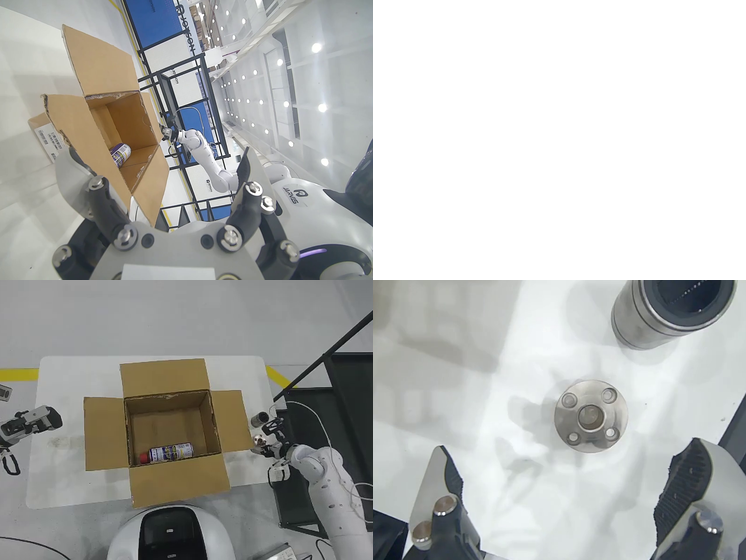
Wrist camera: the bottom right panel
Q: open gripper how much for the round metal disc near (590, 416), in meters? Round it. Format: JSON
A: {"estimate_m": 0.06}
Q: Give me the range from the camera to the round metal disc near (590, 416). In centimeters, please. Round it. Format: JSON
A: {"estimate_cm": 17}
